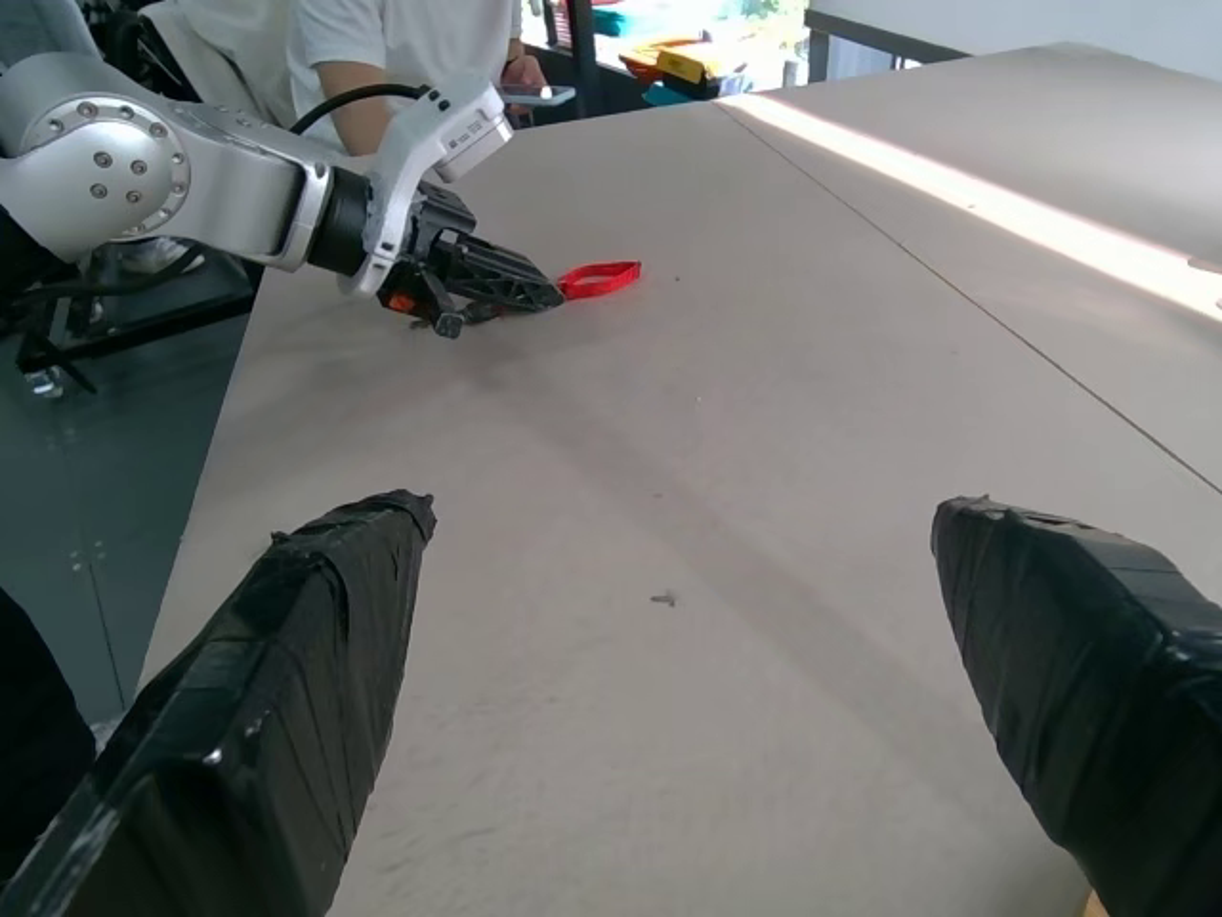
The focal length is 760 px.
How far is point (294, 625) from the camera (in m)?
0.065
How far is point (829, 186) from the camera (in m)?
0.535
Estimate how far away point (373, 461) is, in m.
0.331
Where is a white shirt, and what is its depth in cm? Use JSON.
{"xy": [422, 39], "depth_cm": 98.9}
